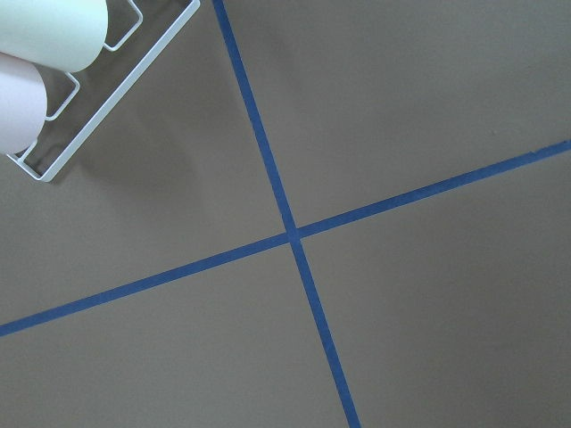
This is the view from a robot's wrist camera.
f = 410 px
Q: Next, the distance between pixel (60, 145) and pixel (48, 199). Report lengths in centimeters.
A: 5.1 centimeters.
Q: Next, the distance between pixel (426, 305) and pixel (192, 210). Report lengths in centimeters.
A: 22.8 centimeters.
Q: Next, the distance between pixel (433, 404) and pixel (353, 111). Report lengths in centimeters.
A: 27.2 centimeters.
Q: Let me know the depth of pixel (426, 305). Report lengths in centimeters.
A: 37.2 centimeters.
